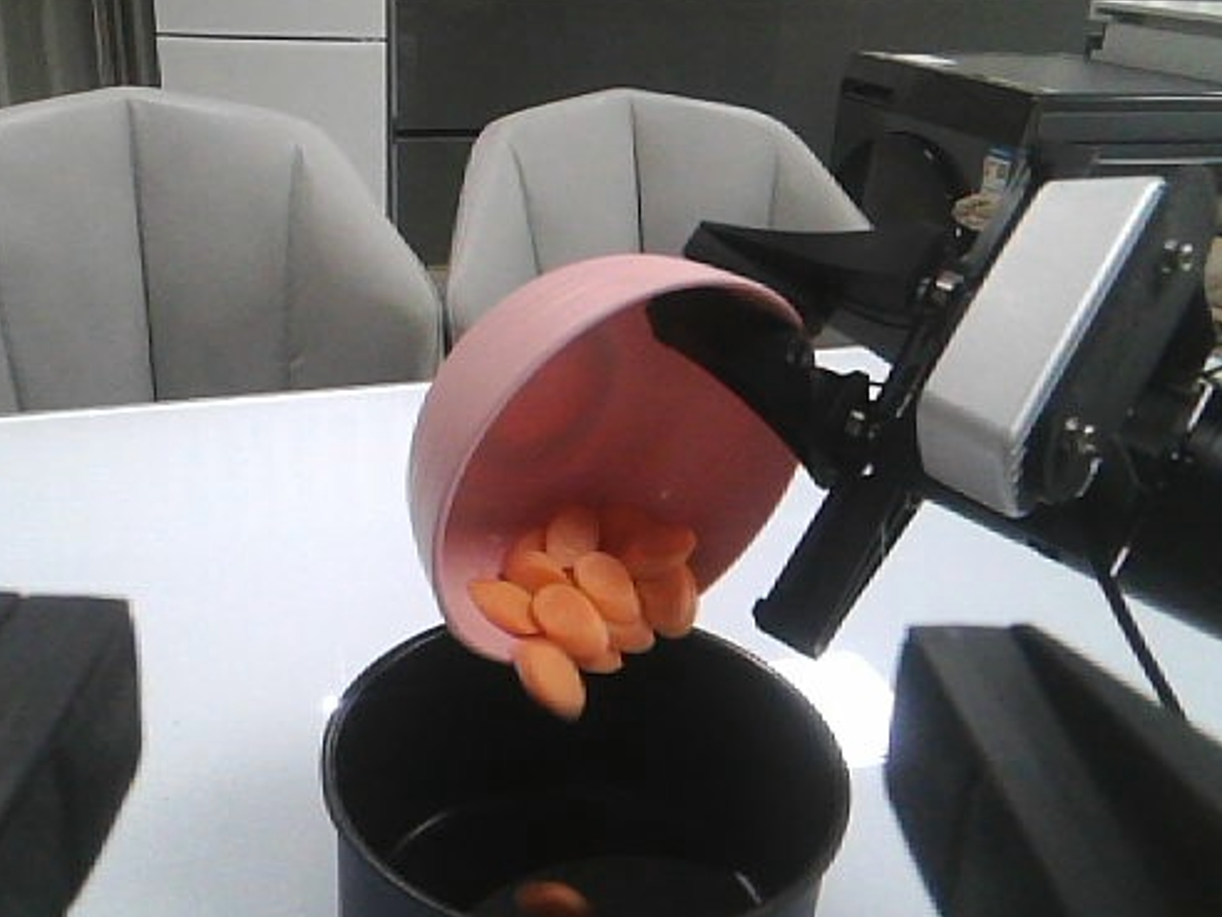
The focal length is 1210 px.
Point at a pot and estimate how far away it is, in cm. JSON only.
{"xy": [689, 803], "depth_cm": 47.0}
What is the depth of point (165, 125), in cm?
113.4
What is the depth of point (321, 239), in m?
1.123
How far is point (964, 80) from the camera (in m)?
2.130
